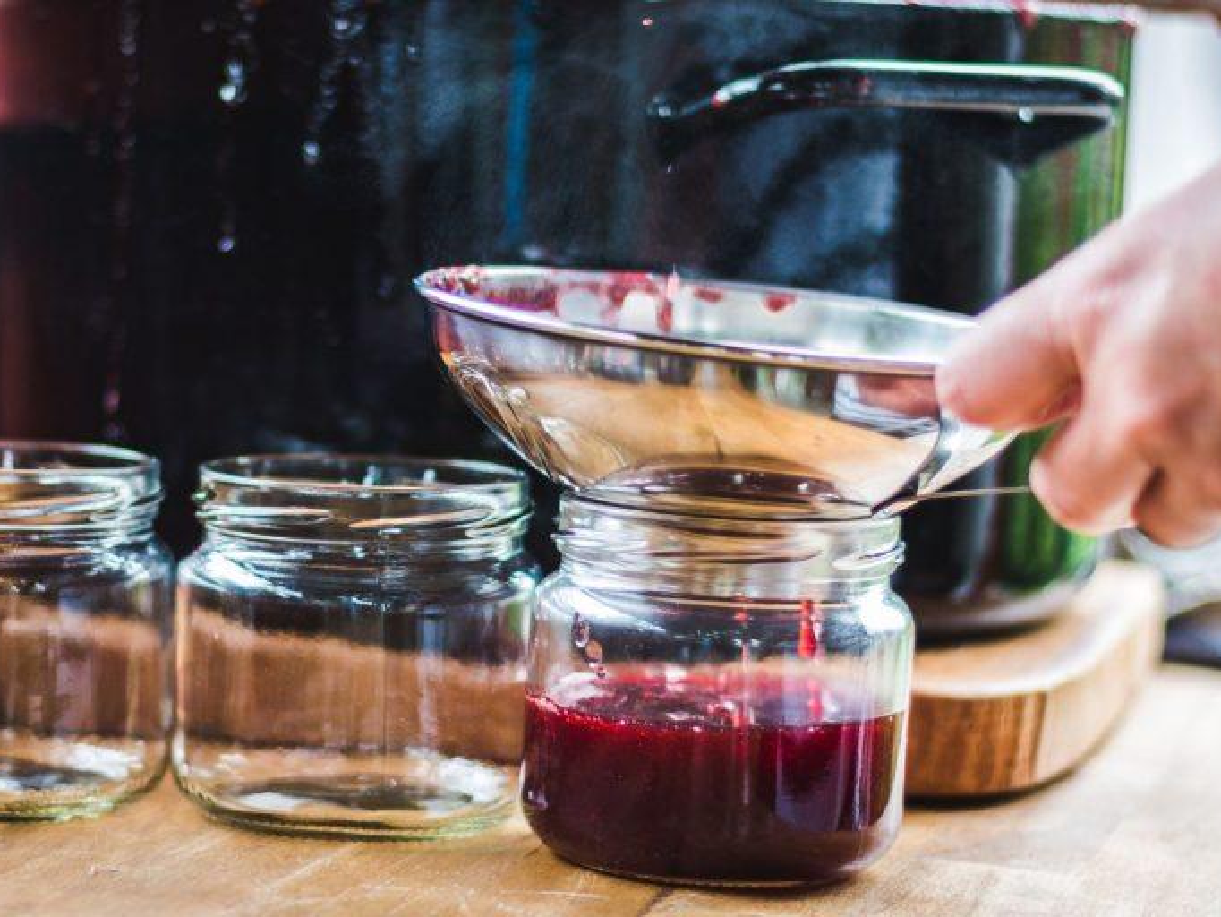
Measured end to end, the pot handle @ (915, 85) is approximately 12 centimetres.
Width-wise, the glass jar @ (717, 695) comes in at 8 centimetres.
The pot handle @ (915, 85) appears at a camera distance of 79 centimetres.
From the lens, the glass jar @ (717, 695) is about 71 centimetres away.
